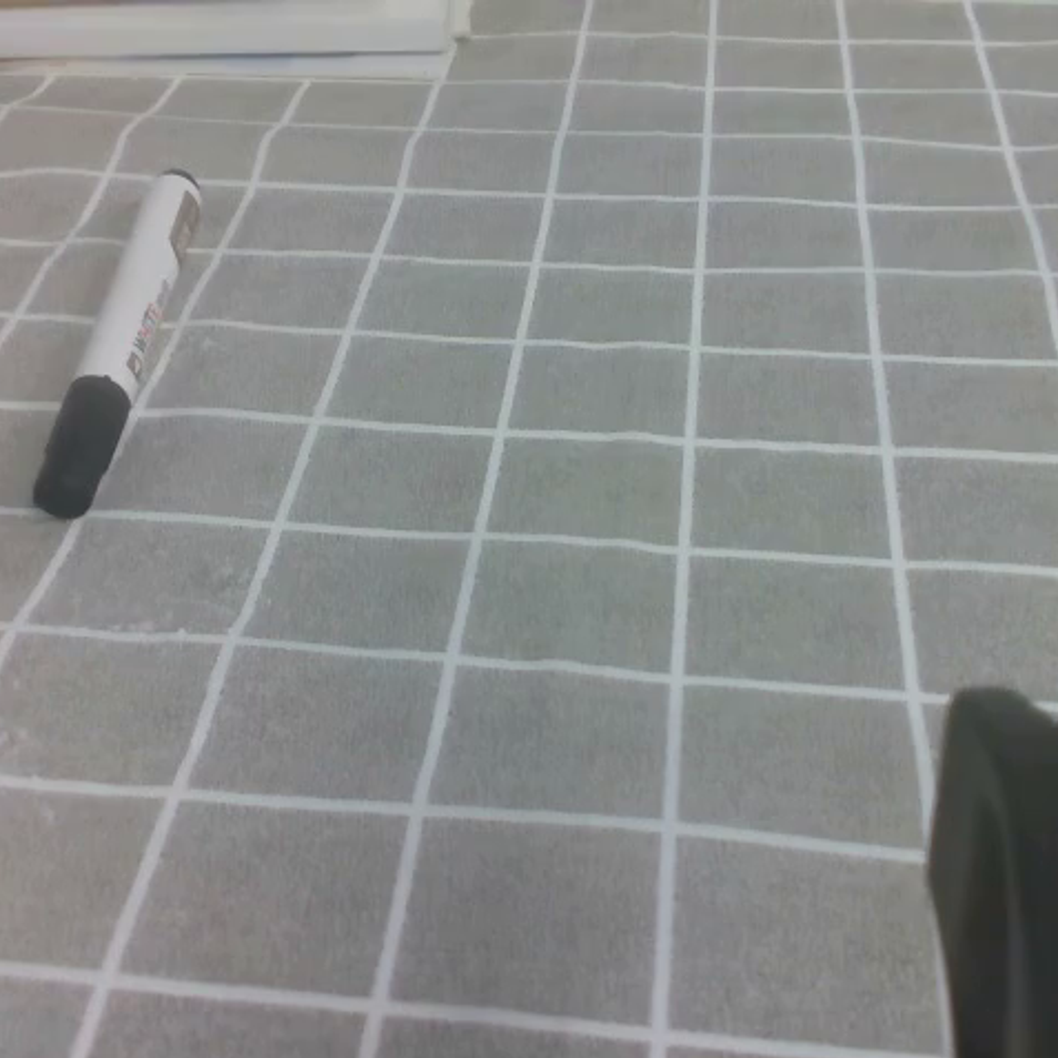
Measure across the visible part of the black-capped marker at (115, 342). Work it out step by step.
True size ≈ 1.5 cm
Edges: (92, 333), (147, 355)
Apparent size = √((147 - 92)² + (355 - 333)²) = 59 px
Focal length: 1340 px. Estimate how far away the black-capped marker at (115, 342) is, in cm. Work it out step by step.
Distance = focal length × true size / apparent size = 1340 × 1.5 / 59 = 34.1 cm
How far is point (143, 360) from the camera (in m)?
0.357
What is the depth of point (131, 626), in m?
0.296
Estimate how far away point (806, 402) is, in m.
0.344
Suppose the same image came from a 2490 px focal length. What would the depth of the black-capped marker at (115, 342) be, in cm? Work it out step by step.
Distance = focal length × true size / apparent size = 2490 × 1.5 / 59 = 63.3 cm
